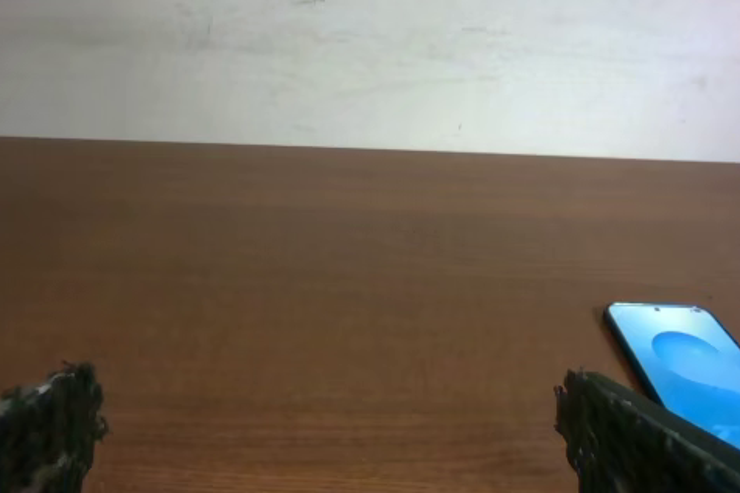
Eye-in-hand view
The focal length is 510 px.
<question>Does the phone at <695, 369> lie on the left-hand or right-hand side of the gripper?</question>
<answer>Should be right.</answer>
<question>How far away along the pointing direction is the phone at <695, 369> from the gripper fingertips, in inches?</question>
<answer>Approx. 6.7 inches.</answer>
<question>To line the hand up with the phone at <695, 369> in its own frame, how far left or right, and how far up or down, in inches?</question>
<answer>You'd move 8.9 inches right and 6.1 inches down.</answer>
